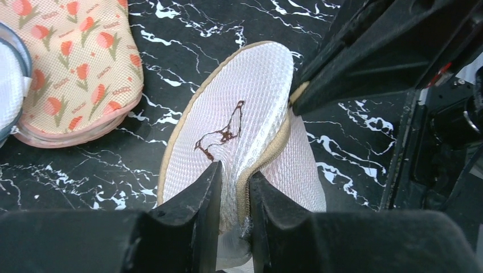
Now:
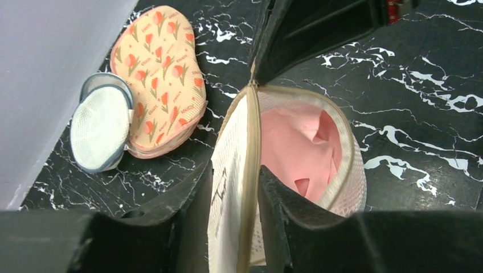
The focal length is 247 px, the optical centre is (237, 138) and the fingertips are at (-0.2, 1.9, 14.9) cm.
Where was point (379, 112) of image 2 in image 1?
[317, 123]
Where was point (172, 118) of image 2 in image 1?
[97, 99]
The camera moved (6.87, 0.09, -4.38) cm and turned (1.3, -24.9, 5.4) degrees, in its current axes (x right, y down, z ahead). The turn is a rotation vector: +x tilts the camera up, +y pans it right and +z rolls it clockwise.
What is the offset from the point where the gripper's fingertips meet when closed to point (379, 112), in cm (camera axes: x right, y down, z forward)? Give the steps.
Match in image 1: (317, 123)
Lens distortion: small
Without the rotation = (317, 123) rotated by (-1.3, 24.9, -5.4) degrees = (463, 109)
Parallax in x = 463 - 379 = 84 px
Pixels from centre = 463 - 237 = 226 px
Depth = (focal length * move right - pixels from centre * move ahead) / parallax = (247 * 6.87 - 226 * (-4.38)) / 84 = (1696.89 - (-989.88)) / 84 = 2686.77 / 84 = 32.0 cm
Right of the camera ~ 18.6 cm
Down from the camera ~ -3.4 cm
From the fingertips = (right, down, depth) - fingertips = (18.6, -3.4, 32.0) - (-0.2, 1.9, 14.9) = (18.8, -5.3, 17.1) cm
Between the fingers? no
